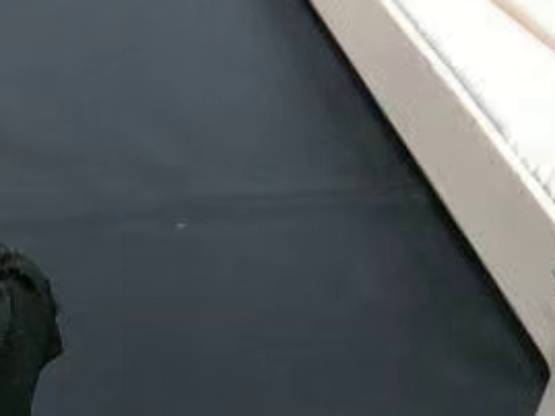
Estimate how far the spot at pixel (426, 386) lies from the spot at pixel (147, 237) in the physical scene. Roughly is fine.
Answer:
0.09 metres
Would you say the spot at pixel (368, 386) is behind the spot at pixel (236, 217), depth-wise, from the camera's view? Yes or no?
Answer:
No
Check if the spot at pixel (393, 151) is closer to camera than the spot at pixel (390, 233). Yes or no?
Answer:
No
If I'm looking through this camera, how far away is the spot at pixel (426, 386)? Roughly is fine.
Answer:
0.20 metres
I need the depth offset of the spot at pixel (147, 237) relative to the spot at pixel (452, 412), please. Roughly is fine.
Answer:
0.04 metres
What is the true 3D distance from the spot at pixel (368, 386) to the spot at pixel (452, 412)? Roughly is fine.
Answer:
0.02 metres
